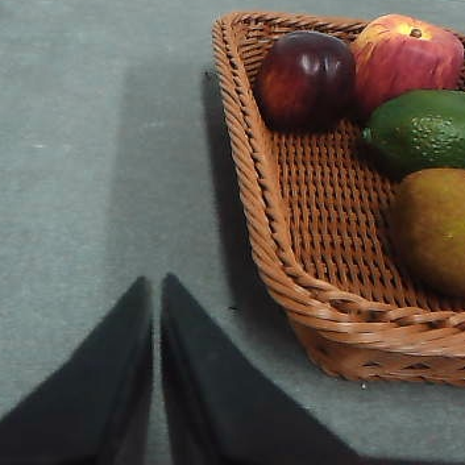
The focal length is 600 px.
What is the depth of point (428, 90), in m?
0.351
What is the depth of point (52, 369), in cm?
23.7
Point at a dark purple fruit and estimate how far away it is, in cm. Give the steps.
Location: (303, 86)
Edges: (304, 30), (304, 128)
Size in pixels = 128 - 30 = 98 px
Actual size ~ 6.2 cm
Distance from the camera = focal length * actual size / size in pixels = 600 * 6.2 / 98 = 38.0 cm
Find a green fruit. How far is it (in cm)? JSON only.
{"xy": [424, 128], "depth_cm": 32.9}
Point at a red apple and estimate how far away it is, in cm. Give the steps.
Location: (403, 53)
Edges: (356, 71), (458, 39)
Size in pixels = sqrt((458 - 356)**2 + (71 - 39)**2) = 107 px
Actual size ~ 6.5 cm
Distance from the camera = focal length * actual size / size in pixels = 600 * 6.5 / 107 = 36.4 cm
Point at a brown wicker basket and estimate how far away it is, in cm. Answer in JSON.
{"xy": [365, 320], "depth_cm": 19.8}
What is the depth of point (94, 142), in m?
0.378
